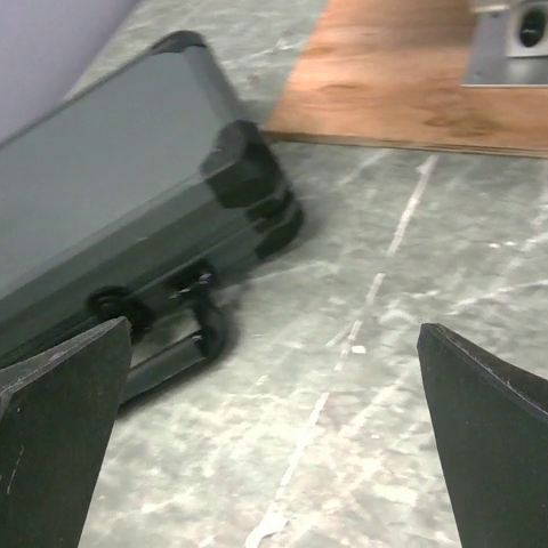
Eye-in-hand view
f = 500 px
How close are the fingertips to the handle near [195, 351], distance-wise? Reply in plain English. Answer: From the fingertips, the distance to the handle near [195, 351] comes to 9.3 in.
